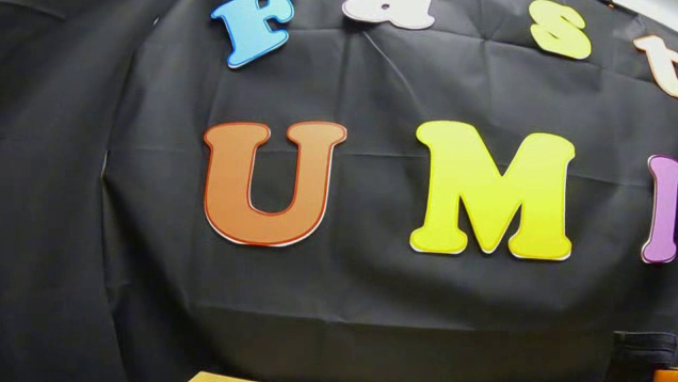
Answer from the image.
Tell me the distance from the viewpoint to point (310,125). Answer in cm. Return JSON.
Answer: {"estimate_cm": 65.3}
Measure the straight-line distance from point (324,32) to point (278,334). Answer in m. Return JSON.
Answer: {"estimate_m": 0.731}
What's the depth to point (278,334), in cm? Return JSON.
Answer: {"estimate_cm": 60.7}
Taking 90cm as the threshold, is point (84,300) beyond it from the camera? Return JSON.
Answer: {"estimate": false}
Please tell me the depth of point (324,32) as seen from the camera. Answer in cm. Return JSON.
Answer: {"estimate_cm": 69.2}
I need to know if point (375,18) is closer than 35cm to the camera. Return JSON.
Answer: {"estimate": false}
